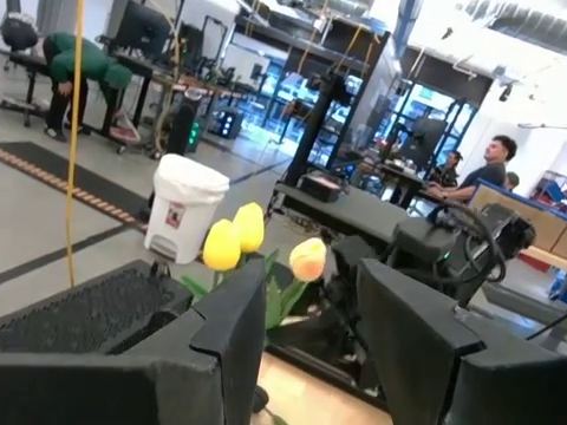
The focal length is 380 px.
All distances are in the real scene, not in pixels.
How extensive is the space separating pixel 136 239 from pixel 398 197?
7.570ft

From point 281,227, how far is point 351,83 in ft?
8.957

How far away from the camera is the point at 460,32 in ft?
15.546

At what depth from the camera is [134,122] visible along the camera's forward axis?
184.83 inches

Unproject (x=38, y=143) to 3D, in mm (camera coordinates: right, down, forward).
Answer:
(-2306, -649, 3540)

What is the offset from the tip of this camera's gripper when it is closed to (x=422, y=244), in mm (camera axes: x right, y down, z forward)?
(142, 15, 306)

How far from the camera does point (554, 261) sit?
2127mm

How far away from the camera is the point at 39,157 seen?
3281 millimetres

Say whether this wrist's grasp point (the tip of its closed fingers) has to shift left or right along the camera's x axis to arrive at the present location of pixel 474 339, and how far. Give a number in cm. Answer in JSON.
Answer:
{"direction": "right", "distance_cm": 2.3}

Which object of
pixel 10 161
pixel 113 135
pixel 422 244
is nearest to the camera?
pixel 422 244

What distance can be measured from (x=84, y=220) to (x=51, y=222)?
0.723 ft

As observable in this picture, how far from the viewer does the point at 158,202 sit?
242.8 cm

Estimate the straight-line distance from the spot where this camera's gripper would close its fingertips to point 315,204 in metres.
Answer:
1.180

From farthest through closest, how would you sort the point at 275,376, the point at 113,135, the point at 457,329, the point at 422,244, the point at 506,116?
the point at 506,116
the point at 113,135
the point at 275,376
the point at 422,244
the point at 457,329

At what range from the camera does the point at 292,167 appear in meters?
1.339

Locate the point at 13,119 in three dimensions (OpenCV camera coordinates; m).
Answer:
(-2.783, -0.955, 3.871)

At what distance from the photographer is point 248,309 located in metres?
0.078

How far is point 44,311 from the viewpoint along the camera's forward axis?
0.948m

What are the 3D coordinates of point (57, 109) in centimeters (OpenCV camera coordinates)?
(-229.1, -104.6, 381.9)

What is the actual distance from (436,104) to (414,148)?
1854mm

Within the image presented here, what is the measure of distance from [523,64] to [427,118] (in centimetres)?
214.7

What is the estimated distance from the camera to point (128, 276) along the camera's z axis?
1.202m

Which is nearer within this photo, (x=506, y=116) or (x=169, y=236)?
(x=169, y=236)

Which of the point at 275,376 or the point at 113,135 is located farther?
the point at 113,135

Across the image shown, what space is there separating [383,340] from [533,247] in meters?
2.539

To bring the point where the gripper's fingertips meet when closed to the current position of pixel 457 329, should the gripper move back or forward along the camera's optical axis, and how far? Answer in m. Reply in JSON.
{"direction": "back", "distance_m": 0.044}

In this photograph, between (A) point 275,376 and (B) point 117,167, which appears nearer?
(A) point 275,376
